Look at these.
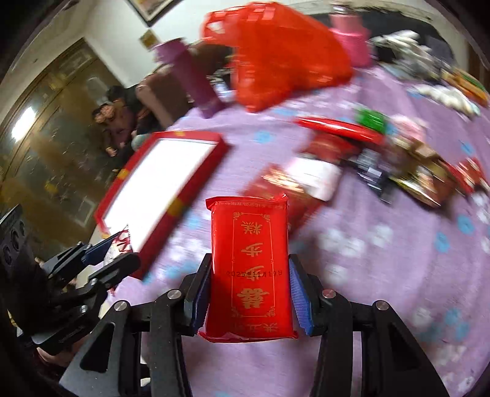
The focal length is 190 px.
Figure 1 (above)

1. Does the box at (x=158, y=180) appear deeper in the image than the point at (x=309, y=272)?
Yes
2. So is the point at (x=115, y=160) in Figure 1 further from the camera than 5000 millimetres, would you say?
No
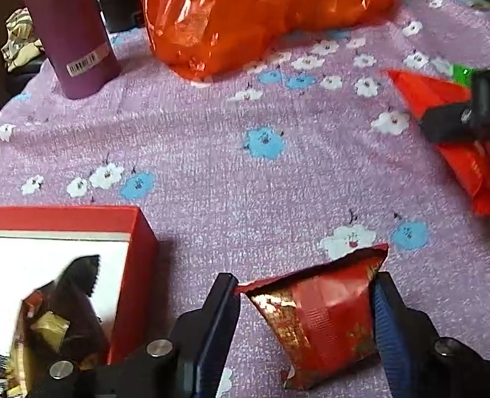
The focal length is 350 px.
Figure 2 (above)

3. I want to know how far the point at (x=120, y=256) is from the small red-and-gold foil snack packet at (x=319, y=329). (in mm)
120
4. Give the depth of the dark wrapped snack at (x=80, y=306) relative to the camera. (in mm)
108
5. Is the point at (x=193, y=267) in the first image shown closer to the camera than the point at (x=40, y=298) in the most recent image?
No
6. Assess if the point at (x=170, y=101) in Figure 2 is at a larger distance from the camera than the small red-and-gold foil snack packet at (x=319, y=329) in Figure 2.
Yes
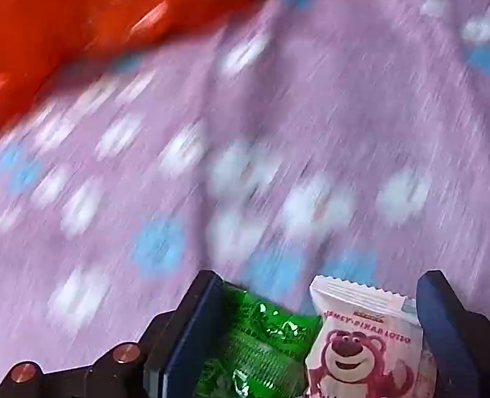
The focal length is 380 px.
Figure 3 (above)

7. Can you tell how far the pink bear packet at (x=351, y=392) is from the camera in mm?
92
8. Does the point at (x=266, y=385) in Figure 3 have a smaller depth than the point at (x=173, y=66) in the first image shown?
Yes
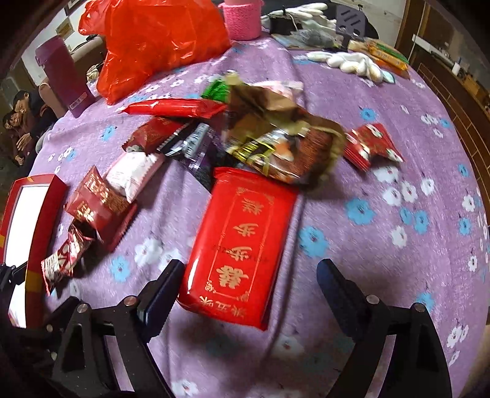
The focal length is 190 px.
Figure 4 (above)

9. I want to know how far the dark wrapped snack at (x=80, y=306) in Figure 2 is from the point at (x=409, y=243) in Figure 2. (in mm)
149
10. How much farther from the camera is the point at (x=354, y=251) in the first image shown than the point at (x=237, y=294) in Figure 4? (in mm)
51
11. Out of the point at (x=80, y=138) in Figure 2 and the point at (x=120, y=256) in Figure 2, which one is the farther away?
point at (x=80, y=138) in Figure 2
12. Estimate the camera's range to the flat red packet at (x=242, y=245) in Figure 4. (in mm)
110
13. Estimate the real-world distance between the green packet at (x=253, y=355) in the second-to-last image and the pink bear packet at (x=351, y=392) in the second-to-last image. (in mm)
31
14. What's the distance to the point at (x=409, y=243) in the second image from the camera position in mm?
158
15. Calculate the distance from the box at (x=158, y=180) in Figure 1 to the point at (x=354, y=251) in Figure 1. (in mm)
338
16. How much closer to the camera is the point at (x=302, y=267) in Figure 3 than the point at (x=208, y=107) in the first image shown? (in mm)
243
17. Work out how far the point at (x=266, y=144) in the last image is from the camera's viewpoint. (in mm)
115
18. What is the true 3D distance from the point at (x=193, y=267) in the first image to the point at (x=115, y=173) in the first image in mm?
3180
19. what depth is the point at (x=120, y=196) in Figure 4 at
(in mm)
128
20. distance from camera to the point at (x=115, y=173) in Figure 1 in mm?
2479
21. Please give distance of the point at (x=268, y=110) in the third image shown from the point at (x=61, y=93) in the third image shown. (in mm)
136
